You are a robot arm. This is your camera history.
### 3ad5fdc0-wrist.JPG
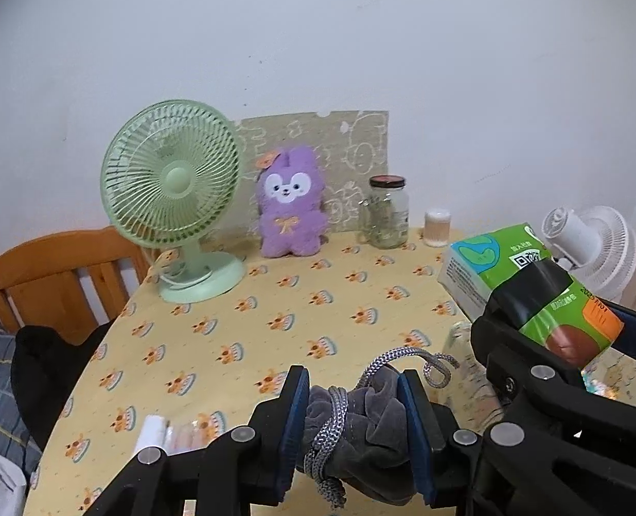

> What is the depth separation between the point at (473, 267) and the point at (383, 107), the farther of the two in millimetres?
515 millimetres.
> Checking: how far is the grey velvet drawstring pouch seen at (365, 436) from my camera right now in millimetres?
94 millimetres.
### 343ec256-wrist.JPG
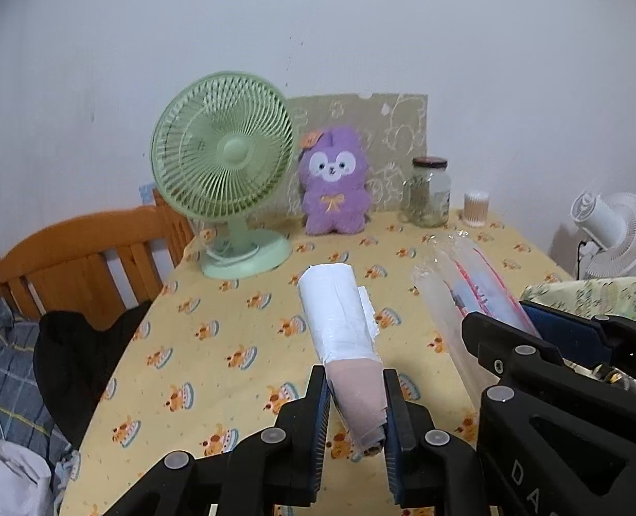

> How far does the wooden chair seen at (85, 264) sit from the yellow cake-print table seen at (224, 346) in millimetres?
658 millimetres.
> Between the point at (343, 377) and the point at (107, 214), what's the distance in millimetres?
803 millimetres.
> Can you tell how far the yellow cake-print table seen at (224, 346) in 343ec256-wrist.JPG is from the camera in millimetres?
368 millimetres.
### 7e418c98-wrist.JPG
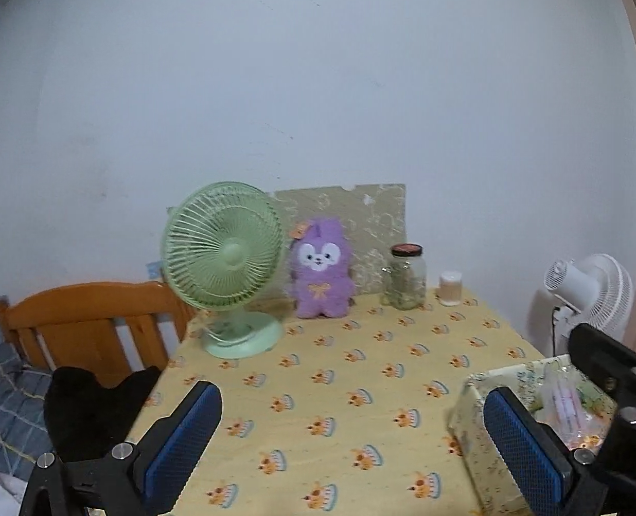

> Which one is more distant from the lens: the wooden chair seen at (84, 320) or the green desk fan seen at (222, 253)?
The wooden chair.
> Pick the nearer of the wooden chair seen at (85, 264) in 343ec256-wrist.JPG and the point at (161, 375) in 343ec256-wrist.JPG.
The point at (161, 375) in 343ec256-wrist.JPG.
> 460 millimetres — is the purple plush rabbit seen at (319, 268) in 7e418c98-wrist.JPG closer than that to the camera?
No.
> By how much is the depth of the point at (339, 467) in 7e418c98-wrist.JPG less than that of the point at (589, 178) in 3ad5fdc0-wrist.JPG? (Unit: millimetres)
372 millimetres.
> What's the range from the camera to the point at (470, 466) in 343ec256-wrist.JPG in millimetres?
54 millimetres.
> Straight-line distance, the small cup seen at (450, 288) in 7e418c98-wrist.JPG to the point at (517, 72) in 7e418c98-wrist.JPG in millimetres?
650 millimetres.
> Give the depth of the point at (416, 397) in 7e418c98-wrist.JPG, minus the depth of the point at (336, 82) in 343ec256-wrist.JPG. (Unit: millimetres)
-185 millimetres.
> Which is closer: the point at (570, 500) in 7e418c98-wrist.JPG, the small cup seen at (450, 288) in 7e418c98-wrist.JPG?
The point at (570, 500) in 7e418c98-wrist.JPG.
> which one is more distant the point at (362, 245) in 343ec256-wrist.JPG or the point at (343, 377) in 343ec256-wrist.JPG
The point at (362, 245) in 343ec256-wrist.JPG.
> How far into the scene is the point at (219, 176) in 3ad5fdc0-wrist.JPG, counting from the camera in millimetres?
441 millimetres.
